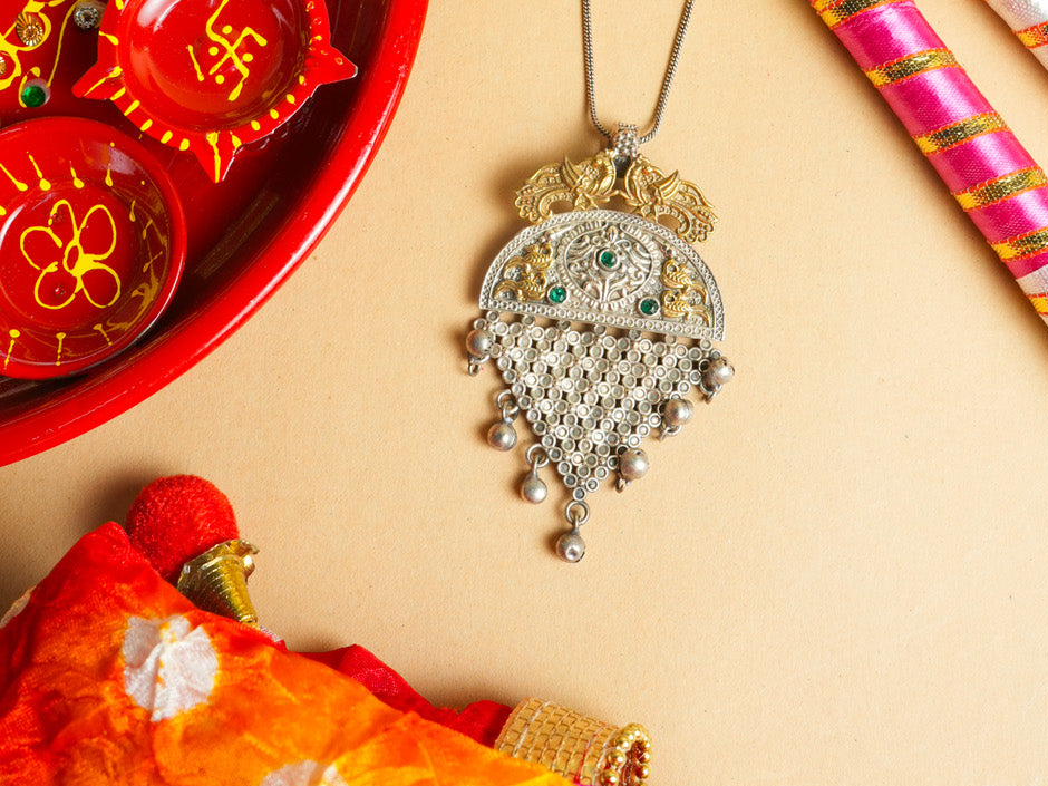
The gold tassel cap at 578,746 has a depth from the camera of 37.3 centimeters.
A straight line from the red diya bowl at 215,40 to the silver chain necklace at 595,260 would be 11.8 centimeters long.
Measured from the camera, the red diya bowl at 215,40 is 39.1 centimeters away.
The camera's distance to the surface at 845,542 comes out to 41.2 centimeters.
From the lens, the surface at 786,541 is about 41.1 centimeters away.
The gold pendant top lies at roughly 41.7 centimeters from the camera.
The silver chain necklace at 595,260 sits 40.9 centimeters from the camera.
